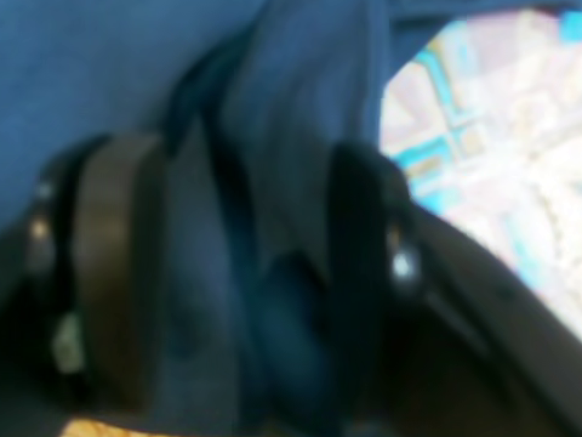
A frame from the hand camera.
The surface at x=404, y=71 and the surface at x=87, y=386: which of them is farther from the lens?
surface at x=404, y=71
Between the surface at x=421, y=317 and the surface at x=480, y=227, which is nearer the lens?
surface at x=421, y=317
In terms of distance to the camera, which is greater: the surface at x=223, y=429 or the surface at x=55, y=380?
surface at x=223, y=429
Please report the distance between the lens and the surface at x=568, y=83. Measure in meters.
0.176
